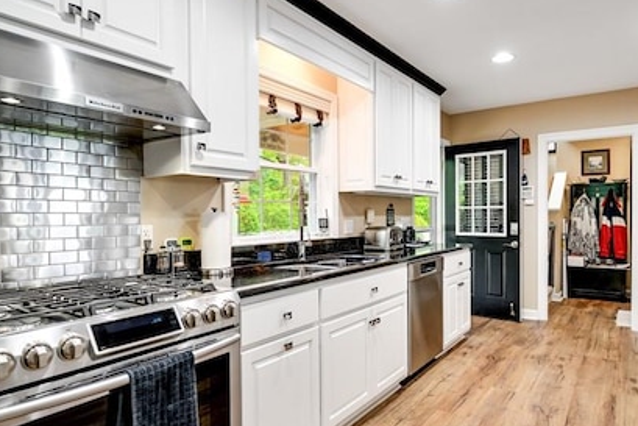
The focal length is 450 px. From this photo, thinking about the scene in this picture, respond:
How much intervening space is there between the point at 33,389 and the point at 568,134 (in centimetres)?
504

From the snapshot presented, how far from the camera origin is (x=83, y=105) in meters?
1.49

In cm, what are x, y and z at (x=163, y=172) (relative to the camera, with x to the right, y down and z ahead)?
(-69, -18, 207)

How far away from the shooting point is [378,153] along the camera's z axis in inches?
133

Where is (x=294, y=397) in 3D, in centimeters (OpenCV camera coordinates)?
(-11, 84, 207)

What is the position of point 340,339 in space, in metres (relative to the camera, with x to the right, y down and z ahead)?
(0.12, 0.67, 2.37)

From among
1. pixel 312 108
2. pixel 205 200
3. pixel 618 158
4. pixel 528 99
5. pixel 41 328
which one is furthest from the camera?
pixel 618 158

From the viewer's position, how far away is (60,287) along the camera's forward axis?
5.90ft

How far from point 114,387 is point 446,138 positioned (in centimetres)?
487

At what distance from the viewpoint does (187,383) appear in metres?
1.50

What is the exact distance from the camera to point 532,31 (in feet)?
10.0

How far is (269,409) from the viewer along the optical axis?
6.35 ft

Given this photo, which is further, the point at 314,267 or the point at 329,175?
the point at 329,175

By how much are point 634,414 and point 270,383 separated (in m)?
2.25

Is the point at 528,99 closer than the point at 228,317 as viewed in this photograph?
No

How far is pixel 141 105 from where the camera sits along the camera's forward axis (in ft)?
5.42

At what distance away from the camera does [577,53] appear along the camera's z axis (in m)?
3.45

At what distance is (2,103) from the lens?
5.21 ft

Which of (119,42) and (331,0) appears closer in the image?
(119,42)

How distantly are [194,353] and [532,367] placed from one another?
9.53ft

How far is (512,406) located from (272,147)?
2322mm

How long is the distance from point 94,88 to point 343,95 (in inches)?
84.3

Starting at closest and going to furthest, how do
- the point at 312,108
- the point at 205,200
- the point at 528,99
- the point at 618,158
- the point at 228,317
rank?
the point at 228,317 → the point at 205,200 → the point at 312,108 → the point at 528,99 → the point at 618,158
